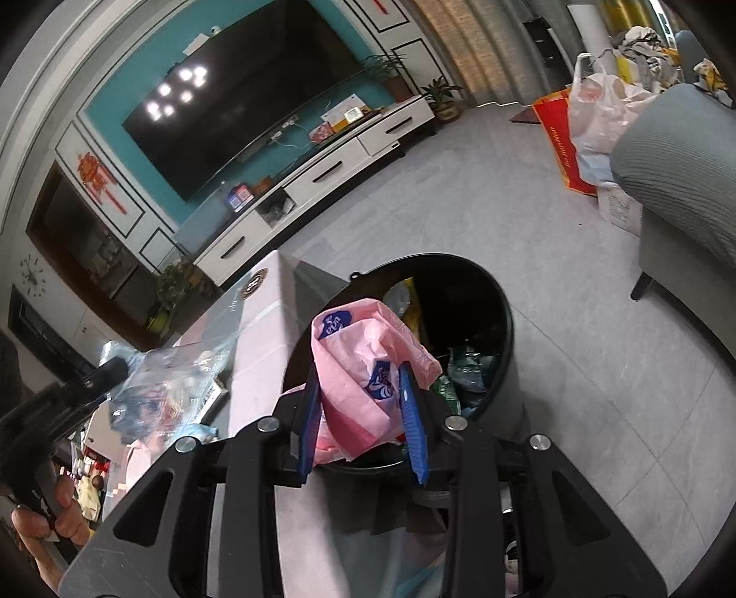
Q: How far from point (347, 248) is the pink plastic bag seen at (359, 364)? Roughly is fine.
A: 130 cm
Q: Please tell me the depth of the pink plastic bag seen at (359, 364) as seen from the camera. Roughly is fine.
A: 12 cm
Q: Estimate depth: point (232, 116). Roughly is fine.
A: 157 cm
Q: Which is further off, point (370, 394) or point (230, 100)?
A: point (230, 100)
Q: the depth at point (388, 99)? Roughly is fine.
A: 183 cm
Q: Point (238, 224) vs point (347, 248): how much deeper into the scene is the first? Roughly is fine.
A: 37 cm
